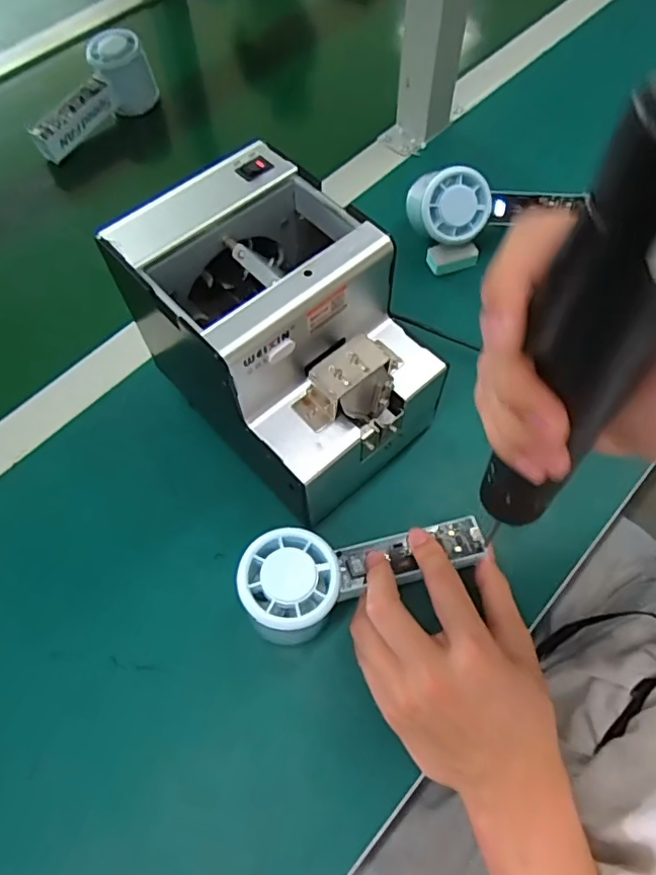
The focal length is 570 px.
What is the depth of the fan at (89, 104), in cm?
60.6
